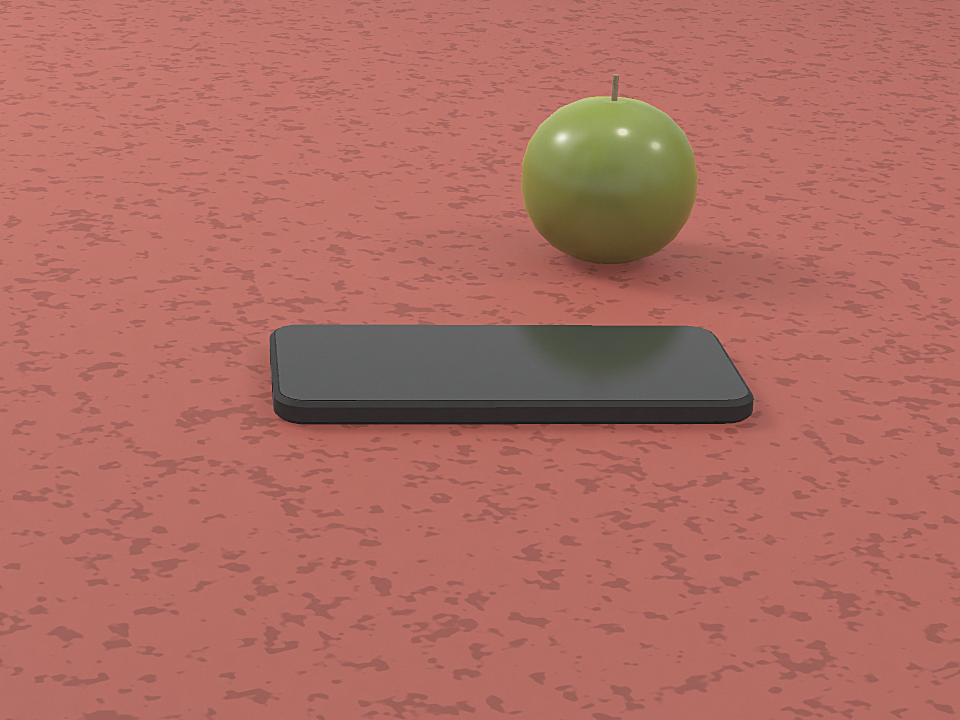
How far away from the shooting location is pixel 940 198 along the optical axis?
39.27 inches

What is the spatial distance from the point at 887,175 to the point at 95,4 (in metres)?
0.514

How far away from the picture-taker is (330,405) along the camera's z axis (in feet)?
2.339

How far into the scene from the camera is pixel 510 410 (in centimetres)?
72.0

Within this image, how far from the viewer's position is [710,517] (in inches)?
26.03

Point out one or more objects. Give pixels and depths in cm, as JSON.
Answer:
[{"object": "phone", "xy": [504, 375], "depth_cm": 74.1}]

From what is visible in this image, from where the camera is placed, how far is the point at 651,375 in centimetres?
74.7

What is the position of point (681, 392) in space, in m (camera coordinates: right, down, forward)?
(0.066, 0.011, 0.734)

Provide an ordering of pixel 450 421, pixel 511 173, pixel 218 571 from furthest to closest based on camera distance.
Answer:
pixel 511 173 → pixel 450 421 → pixel 218 571

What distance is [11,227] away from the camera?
35.36 inches

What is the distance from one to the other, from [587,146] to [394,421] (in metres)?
0.182

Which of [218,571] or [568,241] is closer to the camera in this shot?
[218,571]

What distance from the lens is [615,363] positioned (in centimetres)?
75.7

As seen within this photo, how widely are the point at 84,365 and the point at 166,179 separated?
0.230m

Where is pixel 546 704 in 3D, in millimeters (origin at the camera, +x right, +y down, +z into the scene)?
(16, 85, 551)

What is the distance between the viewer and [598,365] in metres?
0.754

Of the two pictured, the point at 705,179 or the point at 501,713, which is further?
the point at 705,179

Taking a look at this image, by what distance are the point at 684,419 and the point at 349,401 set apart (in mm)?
109
